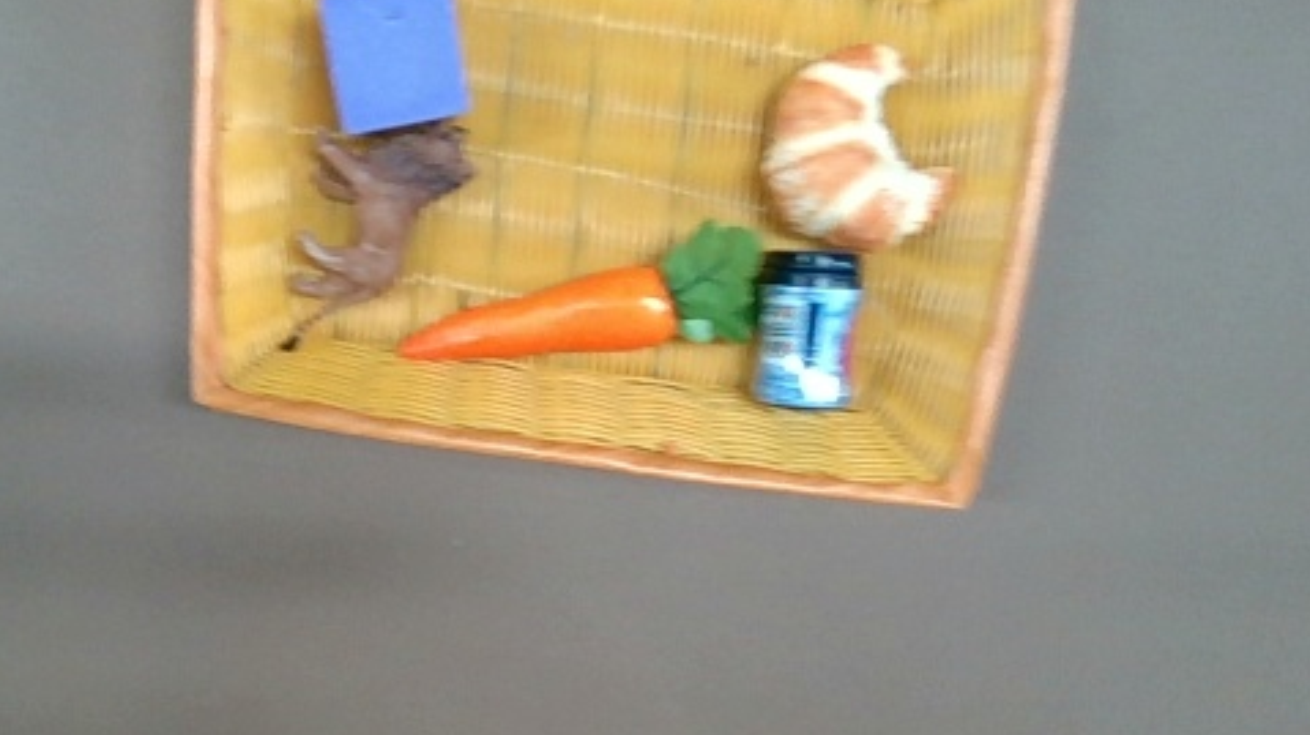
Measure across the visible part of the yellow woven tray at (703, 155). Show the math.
Actual size ≈ 39.3 cm
Edges: (199, 88), (1039, 201)
Apparent size = √((1039 - 199)² + (201 - 88)²) = 848 px
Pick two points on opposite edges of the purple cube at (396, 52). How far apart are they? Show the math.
Actual size ≈ 5.9 cm
Edges: (328, 64), (457, 42)
Apparent size = √((457 - 328)² + (64 - 42)²) = 131 px
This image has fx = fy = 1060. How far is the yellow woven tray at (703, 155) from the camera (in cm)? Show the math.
Depth = focal length × actual size / apparent size = 1060 × 39.3 / 848 = 49.1 cm
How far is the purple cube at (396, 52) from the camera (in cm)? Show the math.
Depth = focal length × actual size / apparent size = 1060 × 5.9 / 131 = 47.7 cm
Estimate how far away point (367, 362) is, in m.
0.553
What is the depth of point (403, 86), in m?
0.482
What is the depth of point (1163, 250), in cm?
56.1
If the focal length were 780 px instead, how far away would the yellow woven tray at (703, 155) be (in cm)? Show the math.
Depth = focal length × actual size / apparent size = 780 × 39.3 / 848 = 36.1 cm
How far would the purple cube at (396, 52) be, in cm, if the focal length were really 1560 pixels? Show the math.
Depth = focal length × actual size / apparent size = 1560 × 5.9 / 131 = 70.3 cm
